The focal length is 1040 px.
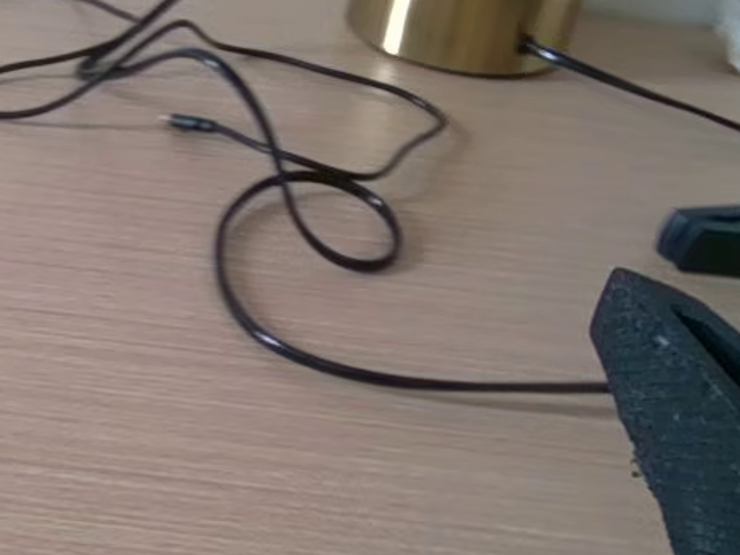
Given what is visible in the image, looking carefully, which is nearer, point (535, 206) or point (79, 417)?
point (79, 417)

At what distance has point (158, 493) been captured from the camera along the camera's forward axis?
11.12 inches

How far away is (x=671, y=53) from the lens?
629 millimetres

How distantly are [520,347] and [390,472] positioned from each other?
8.6 centimetres

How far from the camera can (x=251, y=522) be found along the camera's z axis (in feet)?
0.928

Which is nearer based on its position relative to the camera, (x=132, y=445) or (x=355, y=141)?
(x=132, y=445)

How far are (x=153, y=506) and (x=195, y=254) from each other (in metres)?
0.125

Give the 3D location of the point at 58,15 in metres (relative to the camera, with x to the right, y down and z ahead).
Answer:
(-0.162, -0.140, 0.527)

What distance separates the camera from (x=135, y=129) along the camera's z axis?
44.7 centimetres

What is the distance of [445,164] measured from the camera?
0.474m

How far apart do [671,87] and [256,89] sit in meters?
0.227

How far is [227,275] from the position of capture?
374 mm

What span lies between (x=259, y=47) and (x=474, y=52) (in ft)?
0.354

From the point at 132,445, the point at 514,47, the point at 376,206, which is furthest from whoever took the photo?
the point at 514,47

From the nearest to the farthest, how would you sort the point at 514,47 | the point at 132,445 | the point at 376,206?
the point at 132,445 → the point at 376,206 → the point at 514,47

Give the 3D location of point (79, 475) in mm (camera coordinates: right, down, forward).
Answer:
(-81, 57, 280)

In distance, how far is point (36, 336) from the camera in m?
0.324

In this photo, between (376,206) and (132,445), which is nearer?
(132,445)

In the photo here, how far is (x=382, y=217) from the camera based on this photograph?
0.424 meters

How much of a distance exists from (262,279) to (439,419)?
0.085m

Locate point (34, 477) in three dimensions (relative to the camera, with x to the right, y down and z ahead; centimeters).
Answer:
(-9.3, 5.7, 27.5)

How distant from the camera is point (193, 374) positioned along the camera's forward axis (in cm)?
32.6

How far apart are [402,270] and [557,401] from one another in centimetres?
7.8
